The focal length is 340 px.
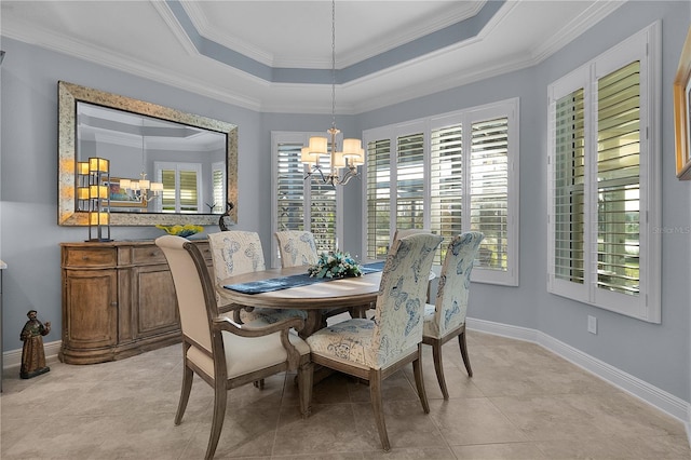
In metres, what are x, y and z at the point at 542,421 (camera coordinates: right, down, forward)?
(1.17, 1.14, 2.04)

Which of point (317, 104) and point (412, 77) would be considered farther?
point (317, 104)

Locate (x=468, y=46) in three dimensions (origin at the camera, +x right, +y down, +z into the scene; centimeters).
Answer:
(115, -172, 322)

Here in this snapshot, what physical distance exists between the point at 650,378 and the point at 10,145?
5032mm

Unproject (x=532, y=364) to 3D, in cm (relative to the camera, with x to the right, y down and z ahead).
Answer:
(157, 113, 288)

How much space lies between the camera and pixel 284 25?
11.0 ft

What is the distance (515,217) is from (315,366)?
246cm

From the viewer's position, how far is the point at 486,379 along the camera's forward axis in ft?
8.51

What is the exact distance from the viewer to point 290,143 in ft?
15.5

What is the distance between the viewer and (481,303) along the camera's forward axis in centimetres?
378

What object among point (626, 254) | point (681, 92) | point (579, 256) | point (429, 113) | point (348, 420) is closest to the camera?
point (681, 92)

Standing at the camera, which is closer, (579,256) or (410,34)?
(579,256)

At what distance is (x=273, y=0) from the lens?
2965 mm

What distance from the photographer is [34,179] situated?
9.45 ft

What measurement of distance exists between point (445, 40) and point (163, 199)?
329 centimetres

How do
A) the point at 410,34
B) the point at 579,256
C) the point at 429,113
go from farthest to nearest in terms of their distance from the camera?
the point at 429,113
the point at 410,34
the point at 579,256

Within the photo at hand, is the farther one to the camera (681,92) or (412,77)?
(412,77)

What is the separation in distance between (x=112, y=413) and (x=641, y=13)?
4323 millimetres

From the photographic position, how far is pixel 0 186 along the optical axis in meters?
2.73

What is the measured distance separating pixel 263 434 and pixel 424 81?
3.81 m

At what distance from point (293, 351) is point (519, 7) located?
2.98 meters

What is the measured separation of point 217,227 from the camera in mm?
4230

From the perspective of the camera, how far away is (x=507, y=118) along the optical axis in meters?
3.53
